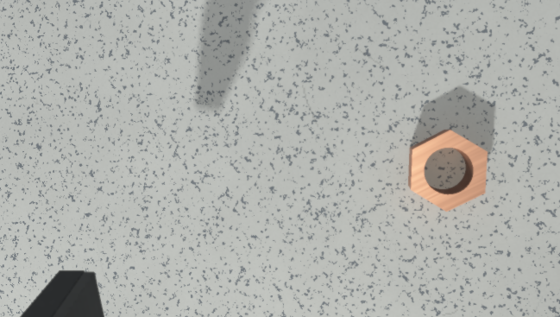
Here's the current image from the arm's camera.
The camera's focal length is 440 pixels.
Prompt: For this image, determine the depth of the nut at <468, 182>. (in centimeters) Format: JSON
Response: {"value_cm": 11.9}

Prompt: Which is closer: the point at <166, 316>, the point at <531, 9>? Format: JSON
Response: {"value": "point at <531, 9>"}

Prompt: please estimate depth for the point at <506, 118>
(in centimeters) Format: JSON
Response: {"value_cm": 12.4}

